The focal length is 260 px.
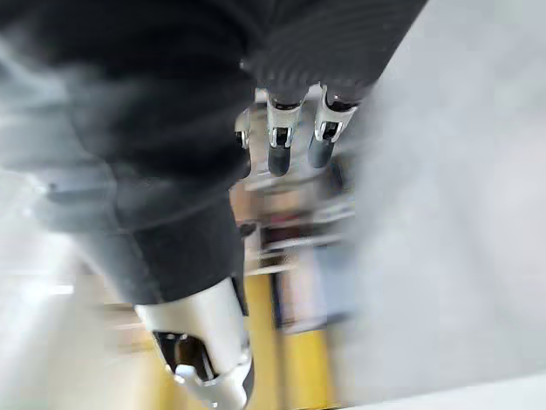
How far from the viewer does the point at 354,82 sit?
0.277 ft

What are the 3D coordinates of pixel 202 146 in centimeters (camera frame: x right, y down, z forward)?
(-1.5, -1.2, 5.6)

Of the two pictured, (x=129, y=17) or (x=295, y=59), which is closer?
(x=129, y=17)

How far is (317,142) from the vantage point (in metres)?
0.17

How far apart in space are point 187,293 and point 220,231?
19mm

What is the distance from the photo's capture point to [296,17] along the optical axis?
0.06 meters

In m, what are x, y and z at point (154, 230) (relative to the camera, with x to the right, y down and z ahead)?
(-0.028, 0.006, 0.060)

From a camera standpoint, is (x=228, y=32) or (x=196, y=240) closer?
(x=228, y=32)

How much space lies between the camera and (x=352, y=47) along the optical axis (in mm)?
68

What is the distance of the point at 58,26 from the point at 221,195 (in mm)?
41

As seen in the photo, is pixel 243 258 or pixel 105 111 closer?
pixel 105 111

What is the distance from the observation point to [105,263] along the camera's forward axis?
64 mm

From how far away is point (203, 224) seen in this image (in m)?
0.07

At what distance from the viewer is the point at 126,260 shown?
63 mm

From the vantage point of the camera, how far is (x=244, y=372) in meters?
0.09

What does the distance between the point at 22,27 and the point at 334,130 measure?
14.5 cm

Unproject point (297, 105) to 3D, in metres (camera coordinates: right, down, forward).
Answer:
(0.013, -0.054, 0.147)

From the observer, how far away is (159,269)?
2.58 inches

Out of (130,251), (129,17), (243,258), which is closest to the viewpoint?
(129,17)

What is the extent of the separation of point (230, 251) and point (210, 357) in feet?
0.11

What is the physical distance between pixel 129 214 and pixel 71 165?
0.046 feet

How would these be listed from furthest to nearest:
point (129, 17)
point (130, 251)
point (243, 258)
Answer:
1. point (243, 258)
2. point (130, 251)
3. point (129, 17)
